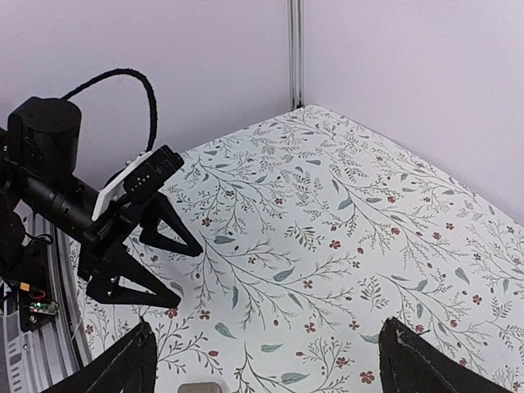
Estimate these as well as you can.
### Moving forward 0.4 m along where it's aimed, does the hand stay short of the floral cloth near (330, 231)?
No

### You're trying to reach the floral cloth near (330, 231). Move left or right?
Looks like right.

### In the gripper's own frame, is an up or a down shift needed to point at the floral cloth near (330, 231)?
Move down.

